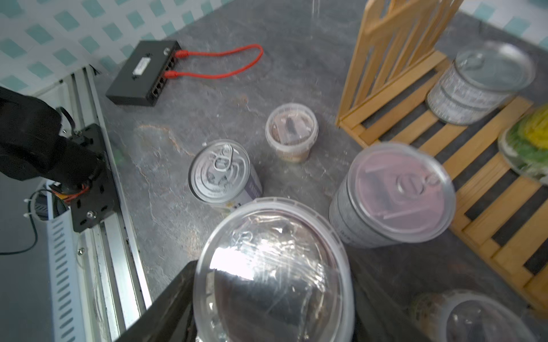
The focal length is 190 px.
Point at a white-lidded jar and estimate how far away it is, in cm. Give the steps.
Position in the image: (292, 122)
Edge pixels: (266, 123), (316, 139)
Size in pixels = √((316 - 266)² + (139 - 123)²) = 52 px
True size ≈ 6.8 cm
Depth = focal length · true size / size in pixels = 190 · 6.8 / 52 = 24.8 cm
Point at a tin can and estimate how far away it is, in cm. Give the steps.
Position in the image: (223, 178)
Edge pixels: (192, 192), (250, 161)
Size in pixels = √((250 - 192)² + (192 - 161)²) = 66 px
True size ≈ 7.3 cm
Depth = focal length · true size / size in pixels = 190 · 7.3 / 66 = 21.0 cm
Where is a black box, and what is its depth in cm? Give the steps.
Position in the image: (136, 88)
Edge pixels: (127, 104), (160, 40)
Size in pixels = √((160 - 127)² + (104 - 40)²) = 72 px
True size ≈ 15.9 cm
Depth = focal length · true size / size in pixels = 190 · 15.9 / 72 = 42.0 cm
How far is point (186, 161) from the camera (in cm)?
33.0
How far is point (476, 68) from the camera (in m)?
0.23
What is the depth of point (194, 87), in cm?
39.8
